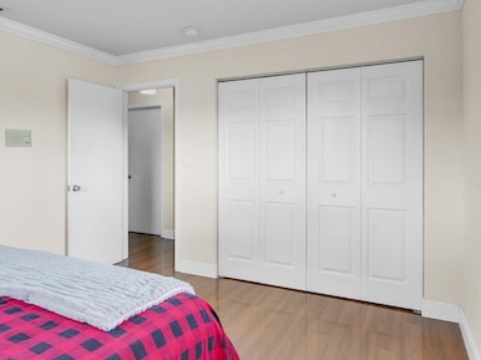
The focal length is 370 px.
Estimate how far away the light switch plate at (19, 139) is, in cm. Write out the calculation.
Endpoints: (4, 138), (31, 138)
True span ≈ 24.5 cm
Apparent span = 31 - 4 = 27 px
Depth = focal length * true span / apparent span = 370 * 24.5 / 27 = 335.7 cm
